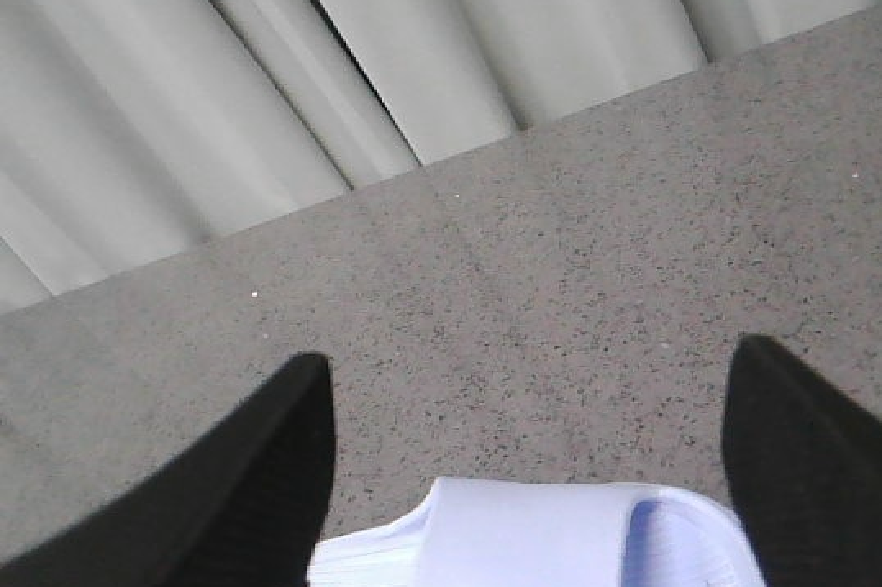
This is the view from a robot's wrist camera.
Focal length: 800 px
To center on the slipper near (479,536), the arm must translate left.
Along the tool axis, the slipper near (479,536) sits beyond the tool tip by 13.4 cm.
In my own camera frame, to point at the slipper near (479,536) I have to go down.
